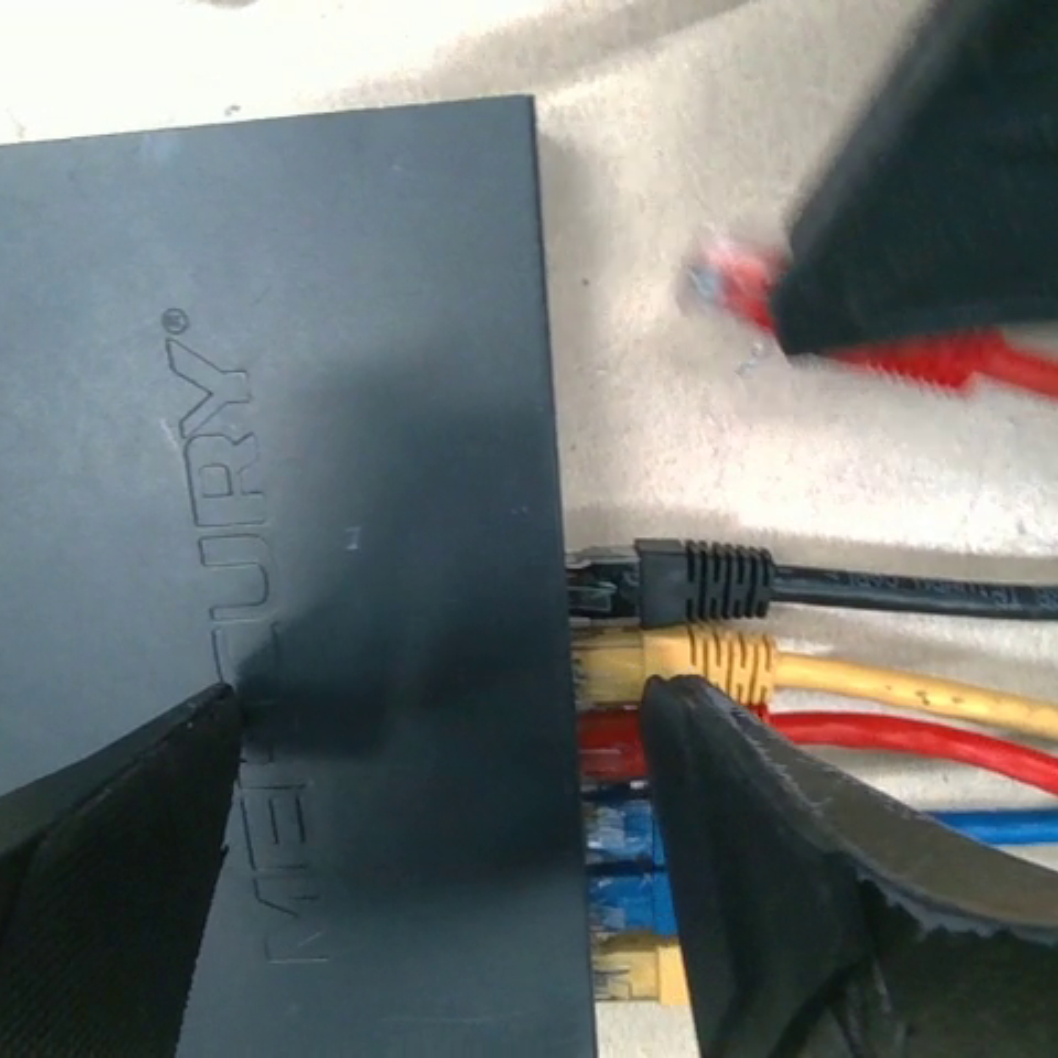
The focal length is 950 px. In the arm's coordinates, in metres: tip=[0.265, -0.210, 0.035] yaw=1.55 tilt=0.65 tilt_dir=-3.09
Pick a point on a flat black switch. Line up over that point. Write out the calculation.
Flat black switch: at (221, 441)
Spot straight below the gripper: (458, 689)
Error right in the image ≈ -0.035 m
Error up in the image ≈ 0.038 m
Image right, in the arm's axes = (cos(yaw), sin(yaw)) = (cos(1.55), sin(1.55)) = (0.021, 1.000)
Image up, in the arm's axes = (-sin(yaw), cos(yaw)) = (-1.000, 0.021)
Move = error right × image right + error up × image up = -0.035 × (0.021, 1.000) + 0.038 × (-1.000, 0.021) = (-0.039, -0.034) m
New position = tip + move = (0.265, -0.210) + (-0.039, -0.034) = (0.226, -0.244) m
Distance to move = √((-0.039)² + (-0.034)²) = 0.052 m
Lined up already (within 0.02 m)? 0.052 ≥ 0.02, so no
